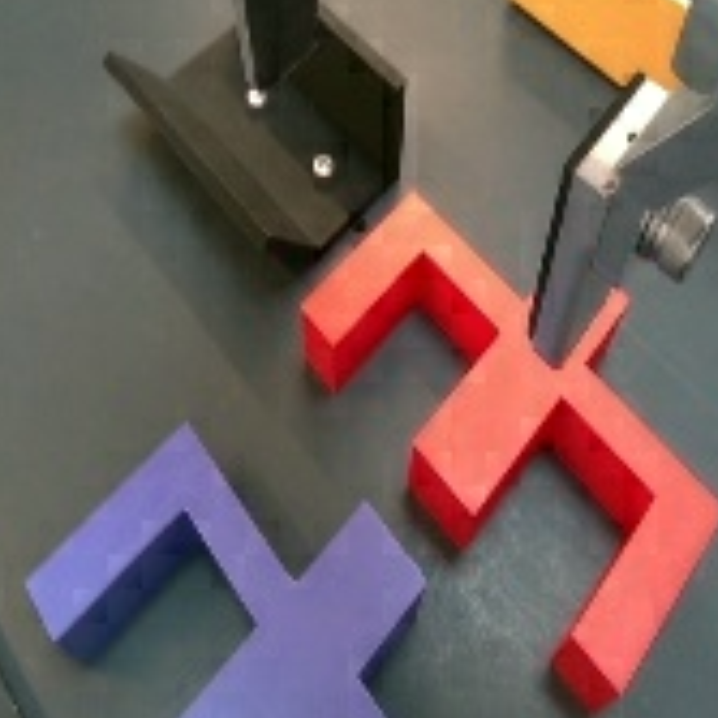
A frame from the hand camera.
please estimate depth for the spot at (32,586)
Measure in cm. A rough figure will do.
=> 23
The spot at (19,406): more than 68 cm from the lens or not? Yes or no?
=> no
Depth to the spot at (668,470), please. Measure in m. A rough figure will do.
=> 0.25
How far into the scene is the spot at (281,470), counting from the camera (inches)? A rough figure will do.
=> 11
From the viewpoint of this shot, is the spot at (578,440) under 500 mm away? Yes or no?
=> yes
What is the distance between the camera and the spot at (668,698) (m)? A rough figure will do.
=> 0.24
